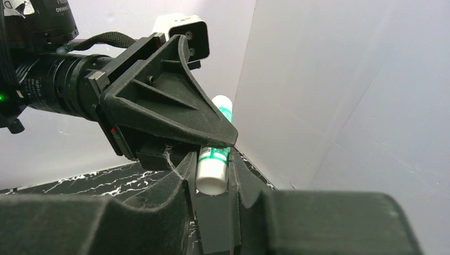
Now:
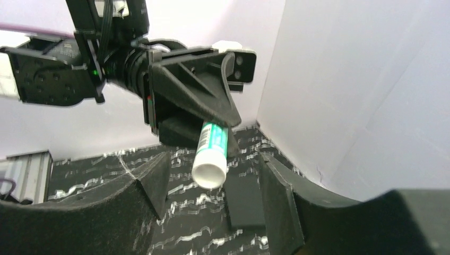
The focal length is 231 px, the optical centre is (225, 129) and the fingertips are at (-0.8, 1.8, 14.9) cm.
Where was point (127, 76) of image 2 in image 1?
[63, 101]
